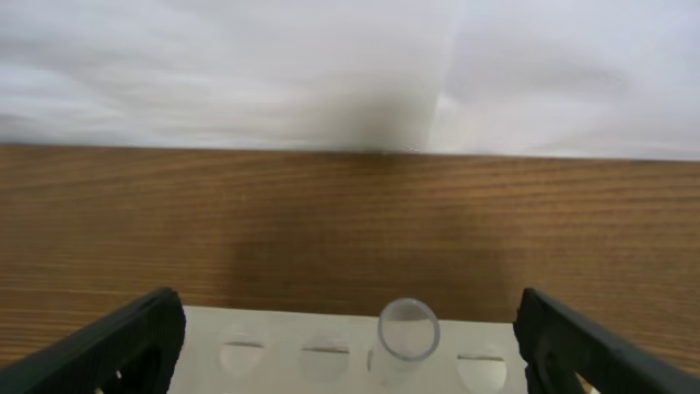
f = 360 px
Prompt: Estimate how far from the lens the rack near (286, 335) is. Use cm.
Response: 21.6 cm

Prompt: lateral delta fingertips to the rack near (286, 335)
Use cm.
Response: left: 4.4 cm

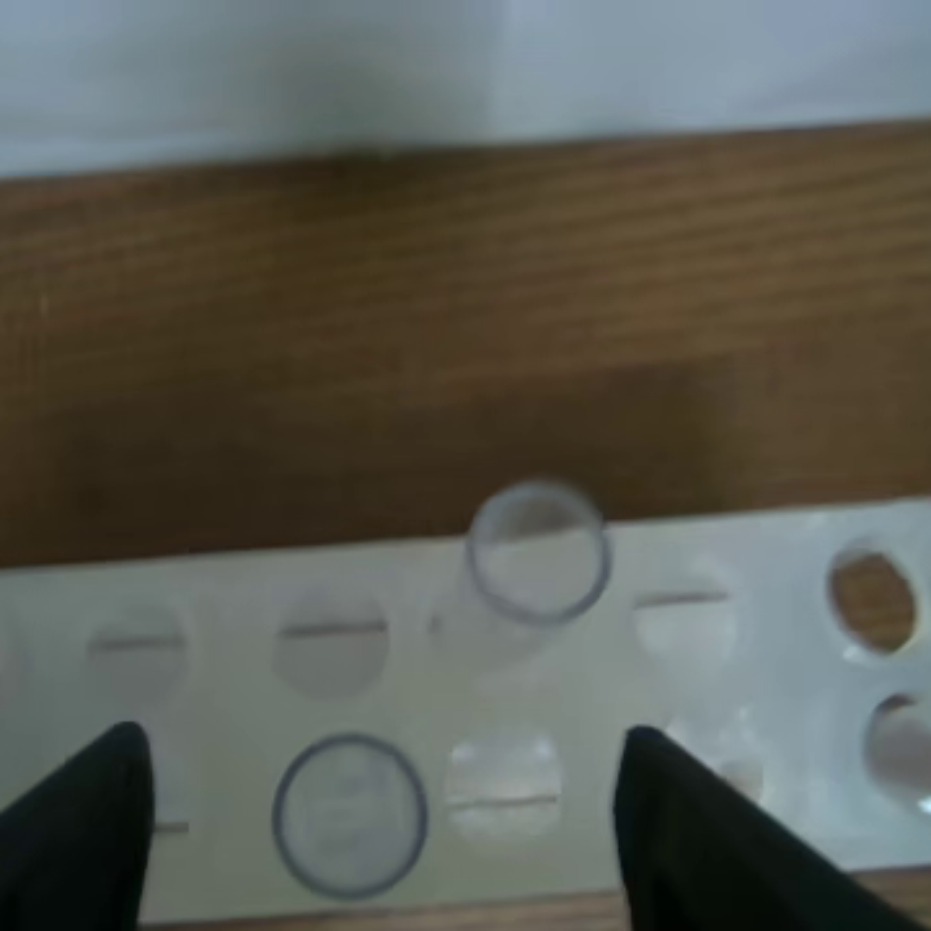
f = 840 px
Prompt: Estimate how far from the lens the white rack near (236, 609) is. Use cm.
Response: 13.8 cm

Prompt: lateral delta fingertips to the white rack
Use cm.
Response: left: 2.5 cm

